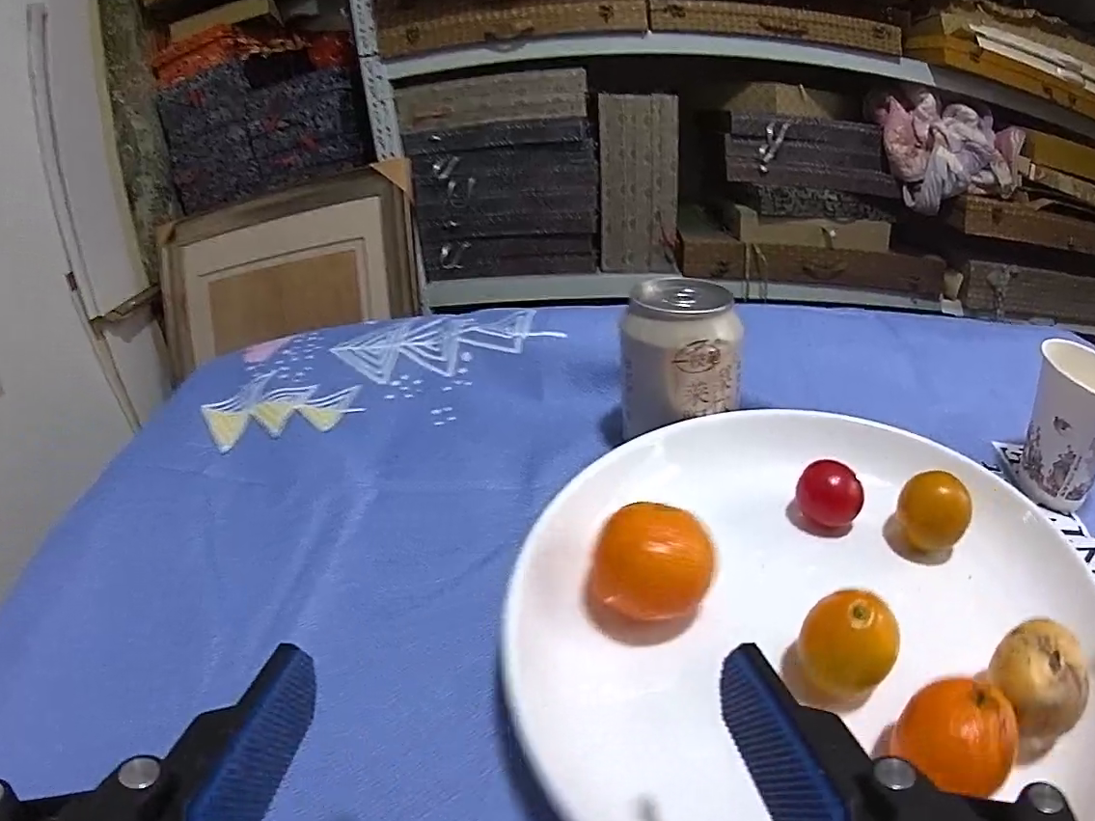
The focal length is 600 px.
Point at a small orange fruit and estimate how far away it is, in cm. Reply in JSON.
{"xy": [656, 561], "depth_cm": 19.8}
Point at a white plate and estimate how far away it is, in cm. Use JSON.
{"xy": [623, 735], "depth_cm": 18.4}
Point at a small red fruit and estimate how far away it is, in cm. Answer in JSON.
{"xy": [827, 486], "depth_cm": 23.9}
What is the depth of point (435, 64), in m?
0.952
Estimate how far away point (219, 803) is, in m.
0.069
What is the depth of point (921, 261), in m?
1.008
